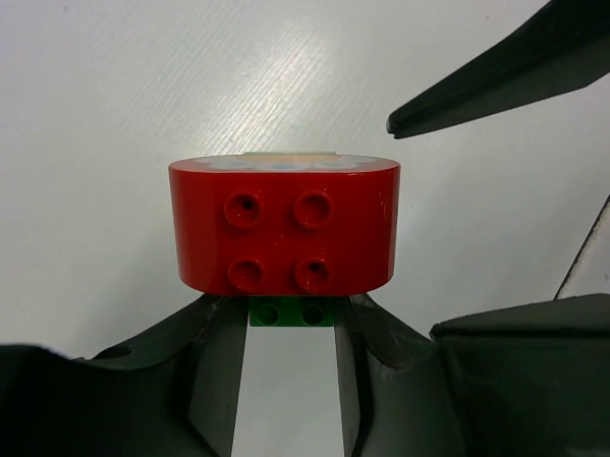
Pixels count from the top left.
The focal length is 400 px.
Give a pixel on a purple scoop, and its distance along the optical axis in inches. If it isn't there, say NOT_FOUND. NOT_FOUND
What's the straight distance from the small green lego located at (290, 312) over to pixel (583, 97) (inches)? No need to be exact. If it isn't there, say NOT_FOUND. 18
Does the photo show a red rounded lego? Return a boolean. True
